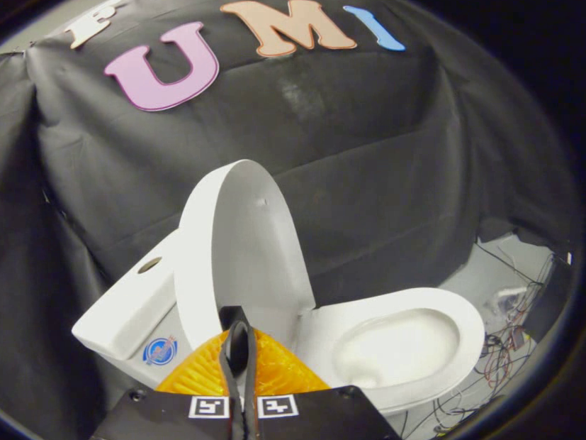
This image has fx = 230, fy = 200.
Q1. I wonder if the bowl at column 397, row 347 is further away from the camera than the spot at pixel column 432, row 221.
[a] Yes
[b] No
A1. b

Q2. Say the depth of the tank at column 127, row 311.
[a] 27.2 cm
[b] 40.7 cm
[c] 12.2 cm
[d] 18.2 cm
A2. d

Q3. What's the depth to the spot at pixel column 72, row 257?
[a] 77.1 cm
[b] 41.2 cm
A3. b

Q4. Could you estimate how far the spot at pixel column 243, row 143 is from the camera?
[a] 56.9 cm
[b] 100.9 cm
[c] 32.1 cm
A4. a

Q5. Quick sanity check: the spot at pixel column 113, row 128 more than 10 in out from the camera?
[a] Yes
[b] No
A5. a

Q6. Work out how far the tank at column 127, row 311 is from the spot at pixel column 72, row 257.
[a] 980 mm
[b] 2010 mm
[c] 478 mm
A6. c

